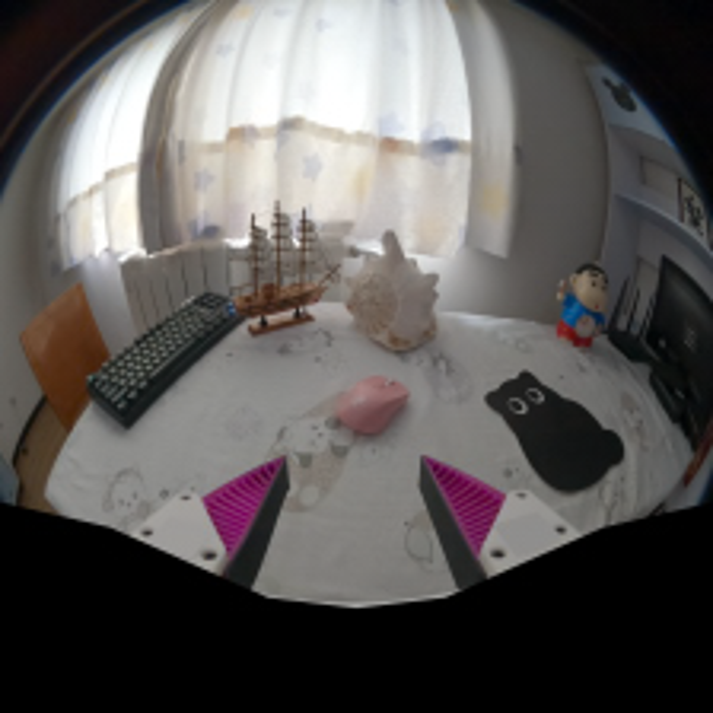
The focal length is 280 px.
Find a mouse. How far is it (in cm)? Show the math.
Location: (370, 405)
Endpoints: (349, 425), (392, 382)
Size in the image = √((392 - 349)² + (425 - 382)²) = 61 px
True size ≈ 7.7 cm
Depth = focal length · true size / size in the image = 280 · 7.7 / 61 = 35.3 cm
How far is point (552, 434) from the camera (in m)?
0.329
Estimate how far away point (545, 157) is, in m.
0.540
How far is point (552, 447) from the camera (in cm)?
30.9
